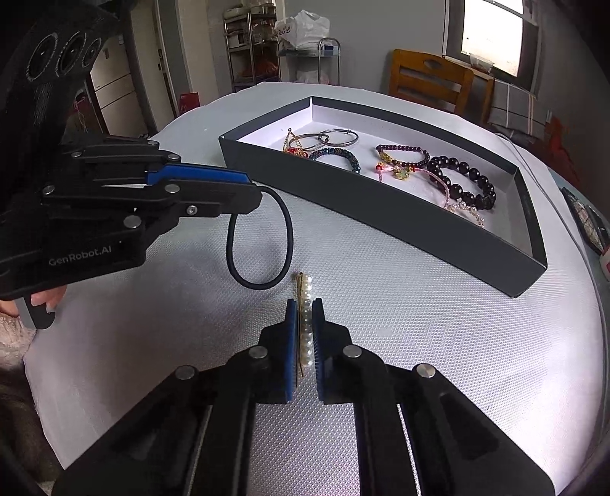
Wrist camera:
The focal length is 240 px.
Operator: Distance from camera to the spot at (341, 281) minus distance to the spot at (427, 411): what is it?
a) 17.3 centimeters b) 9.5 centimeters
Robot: b
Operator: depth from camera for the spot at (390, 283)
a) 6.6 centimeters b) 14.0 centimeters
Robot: b
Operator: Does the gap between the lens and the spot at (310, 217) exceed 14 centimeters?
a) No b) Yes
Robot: b
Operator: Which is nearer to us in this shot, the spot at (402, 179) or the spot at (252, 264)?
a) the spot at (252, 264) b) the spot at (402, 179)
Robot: a
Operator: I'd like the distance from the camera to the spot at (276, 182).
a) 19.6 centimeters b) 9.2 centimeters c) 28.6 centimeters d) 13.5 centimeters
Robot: a
